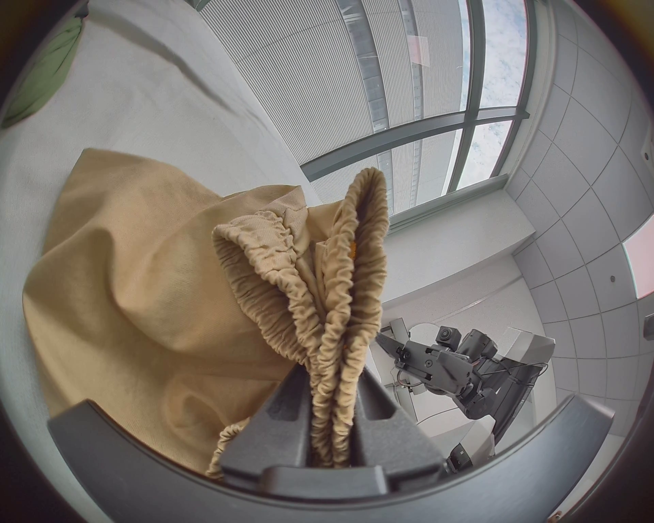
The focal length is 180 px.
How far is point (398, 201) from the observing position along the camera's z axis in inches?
71.95

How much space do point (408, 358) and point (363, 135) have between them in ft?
4.715

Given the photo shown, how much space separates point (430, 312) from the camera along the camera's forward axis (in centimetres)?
221.5

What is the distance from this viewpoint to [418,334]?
2.123 meters

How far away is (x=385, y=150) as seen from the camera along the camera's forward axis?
3.827 feet

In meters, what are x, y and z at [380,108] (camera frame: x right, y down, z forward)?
(0.376, -1.074, 0.961)

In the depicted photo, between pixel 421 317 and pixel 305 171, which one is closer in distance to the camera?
pixel 305 171

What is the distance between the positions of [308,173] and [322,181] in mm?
175

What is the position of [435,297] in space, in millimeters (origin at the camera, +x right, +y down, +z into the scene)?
(1543, 507, 2241)

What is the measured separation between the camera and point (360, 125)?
1058mm

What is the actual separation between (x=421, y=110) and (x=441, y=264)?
152.6 cm

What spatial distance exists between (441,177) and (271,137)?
1891 millimetres

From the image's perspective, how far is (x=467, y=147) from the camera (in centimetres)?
132.0

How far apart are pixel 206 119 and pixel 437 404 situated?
313.2 centimetres

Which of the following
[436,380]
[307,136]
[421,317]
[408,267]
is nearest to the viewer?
[436,380]

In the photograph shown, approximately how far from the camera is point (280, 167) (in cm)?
59.0

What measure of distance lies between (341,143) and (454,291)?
94.04 inches

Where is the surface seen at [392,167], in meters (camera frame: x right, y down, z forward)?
(0.586, -0.838, 1.398)

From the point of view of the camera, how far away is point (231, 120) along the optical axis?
311 millimetres

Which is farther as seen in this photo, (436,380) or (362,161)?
(362,161)

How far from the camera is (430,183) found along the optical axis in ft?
5.597

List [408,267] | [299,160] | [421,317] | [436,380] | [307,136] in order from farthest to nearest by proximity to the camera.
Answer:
[421,317], [408,267], [299,160], [307,136], [436,380]
